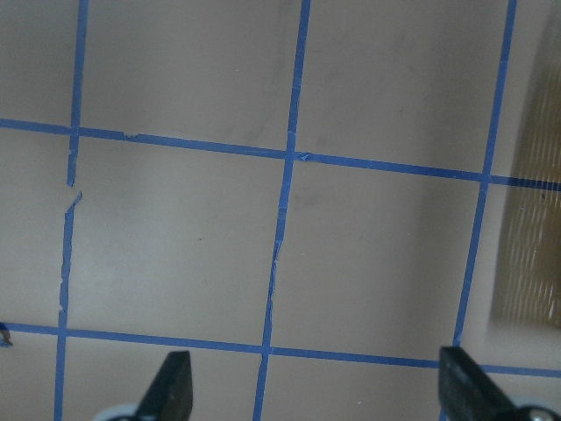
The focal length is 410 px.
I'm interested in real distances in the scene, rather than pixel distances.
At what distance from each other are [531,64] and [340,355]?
1.369ft

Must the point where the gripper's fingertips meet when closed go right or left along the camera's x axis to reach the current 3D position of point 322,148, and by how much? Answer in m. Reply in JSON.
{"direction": "right", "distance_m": 0.032}

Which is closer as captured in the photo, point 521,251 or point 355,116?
point 355,116

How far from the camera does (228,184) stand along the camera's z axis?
0.47 meters

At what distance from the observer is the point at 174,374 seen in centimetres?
12.6

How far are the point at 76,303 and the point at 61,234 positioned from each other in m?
0.08

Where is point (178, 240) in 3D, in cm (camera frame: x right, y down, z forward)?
(-12.6, 3.9, 47.7)

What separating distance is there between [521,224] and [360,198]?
0.669 ft

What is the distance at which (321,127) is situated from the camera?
47.0 cm

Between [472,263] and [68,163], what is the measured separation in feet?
1.62

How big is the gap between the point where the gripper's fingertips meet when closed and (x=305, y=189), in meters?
0.33

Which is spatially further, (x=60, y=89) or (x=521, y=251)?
(x=521, y=251)

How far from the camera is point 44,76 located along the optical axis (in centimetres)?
44.7

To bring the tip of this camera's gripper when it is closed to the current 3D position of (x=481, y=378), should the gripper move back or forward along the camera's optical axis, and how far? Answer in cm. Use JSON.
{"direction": "back", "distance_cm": 4.0}

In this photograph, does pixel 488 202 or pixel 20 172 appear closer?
pixel 20 172

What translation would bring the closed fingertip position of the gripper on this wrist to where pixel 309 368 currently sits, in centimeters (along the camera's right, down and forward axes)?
(1.9, 14.0, 34.5)

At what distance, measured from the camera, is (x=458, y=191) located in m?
0.49

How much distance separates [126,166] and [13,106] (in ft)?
0.45

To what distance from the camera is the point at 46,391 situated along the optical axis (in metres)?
0.49

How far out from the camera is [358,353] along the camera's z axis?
50.5cm

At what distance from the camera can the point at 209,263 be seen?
482mm

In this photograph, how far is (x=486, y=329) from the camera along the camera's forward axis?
511 millimetres

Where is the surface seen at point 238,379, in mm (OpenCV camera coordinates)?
(-58, 212, 501)

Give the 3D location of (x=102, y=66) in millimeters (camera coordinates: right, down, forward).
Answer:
(-203, -157, 449)

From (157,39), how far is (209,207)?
7.68 inches
